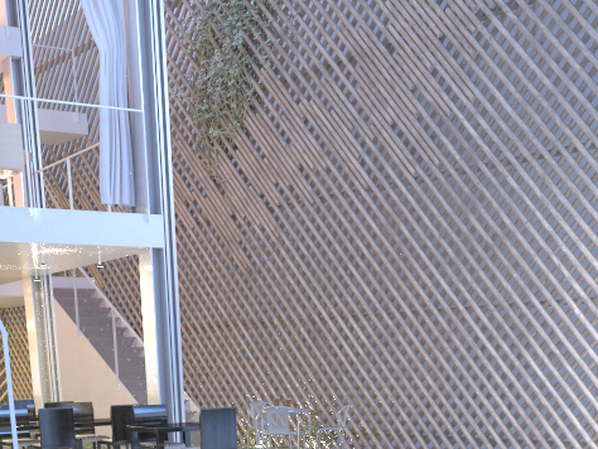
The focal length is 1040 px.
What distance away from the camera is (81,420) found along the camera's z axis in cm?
611

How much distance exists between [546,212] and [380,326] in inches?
56.6

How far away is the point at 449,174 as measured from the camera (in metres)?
7.06

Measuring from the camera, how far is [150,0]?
630 centimetres

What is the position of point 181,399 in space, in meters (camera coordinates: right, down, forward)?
(-0.67, 0.92, 6.10)

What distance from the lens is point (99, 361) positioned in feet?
29.4

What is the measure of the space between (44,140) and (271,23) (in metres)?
3.05

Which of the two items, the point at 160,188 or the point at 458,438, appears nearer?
the point at 160,188

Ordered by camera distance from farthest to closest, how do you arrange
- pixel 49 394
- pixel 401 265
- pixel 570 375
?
1. pixel 49 394
2. pixel 401 265
3. pixel 570 375

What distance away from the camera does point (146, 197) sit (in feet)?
20.1

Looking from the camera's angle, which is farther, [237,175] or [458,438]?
[237,175]

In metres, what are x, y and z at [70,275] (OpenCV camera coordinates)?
(-2.14, 0.44, 10.44)

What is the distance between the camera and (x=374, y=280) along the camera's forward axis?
7338mm

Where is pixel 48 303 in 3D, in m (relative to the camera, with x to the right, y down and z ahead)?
(-1.75, 0.51, 7.71)

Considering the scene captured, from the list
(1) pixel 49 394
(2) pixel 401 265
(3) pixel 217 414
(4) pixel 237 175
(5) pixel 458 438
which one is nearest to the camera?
(3) pixel 217 414

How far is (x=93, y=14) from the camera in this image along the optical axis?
20.5ft

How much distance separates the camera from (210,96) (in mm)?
8685

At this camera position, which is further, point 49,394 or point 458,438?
point 49,394

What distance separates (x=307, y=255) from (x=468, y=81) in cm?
164

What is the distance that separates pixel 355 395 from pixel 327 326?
2.47 metres

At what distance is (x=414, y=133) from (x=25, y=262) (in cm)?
249

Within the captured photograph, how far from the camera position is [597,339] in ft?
19.6

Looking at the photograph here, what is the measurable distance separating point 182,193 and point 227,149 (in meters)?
0.59
